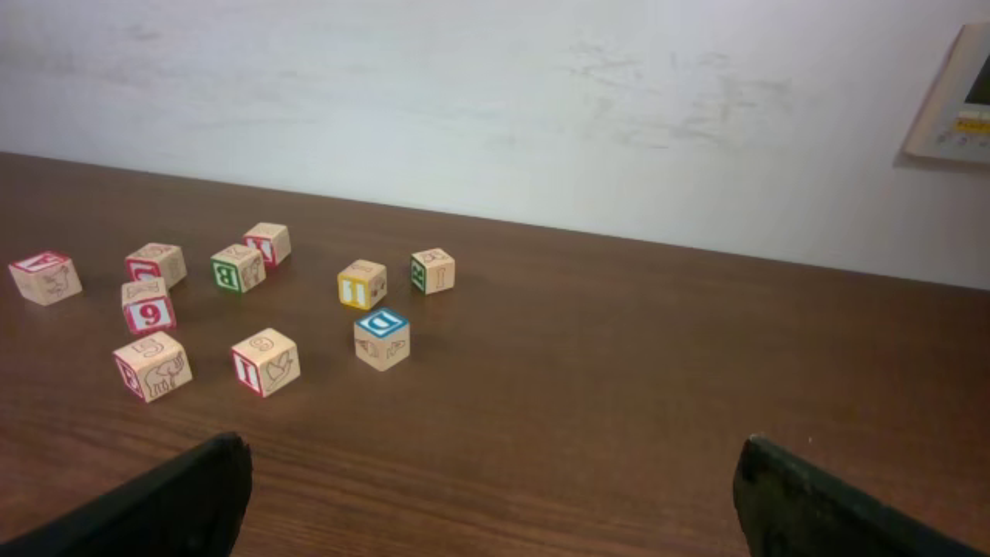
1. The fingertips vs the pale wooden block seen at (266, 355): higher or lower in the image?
The fingertips are lower in the image.
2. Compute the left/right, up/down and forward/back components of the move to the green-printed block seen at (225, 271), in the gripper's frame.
The hand-frame displacement from the fingertips to the green-printed block seen at (225, 271) is 23.5 centimetres left, 10.6 centimetres down and 32.7 centimetres forward.
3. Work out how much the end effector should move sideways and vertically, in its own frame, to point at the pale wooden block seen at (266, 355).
The alignment correction needed for the pale wooden block seen at (266, 355) in the tool frame is 15.0 centimetres left and 11.4 centimetres down.
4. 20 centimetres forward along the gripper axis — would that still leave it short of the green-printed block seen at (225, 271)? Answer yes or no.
Yes
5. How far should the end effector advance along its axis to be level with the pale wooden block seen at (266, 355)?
Roughly 20.8 centimetres ahead of the tips.
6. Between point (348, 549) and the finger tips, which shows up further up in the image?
The finger tips are further up in the image.
